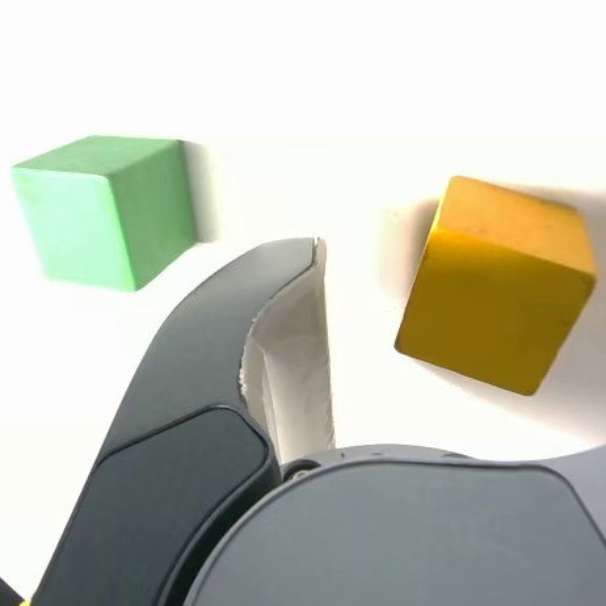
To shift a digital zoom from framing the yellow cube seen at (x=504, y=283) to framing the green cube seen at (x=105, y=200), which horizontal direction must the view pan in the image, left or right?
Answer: left
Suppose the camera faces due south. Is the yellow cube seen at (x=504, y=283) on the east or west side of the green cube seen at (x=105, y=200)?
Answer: west
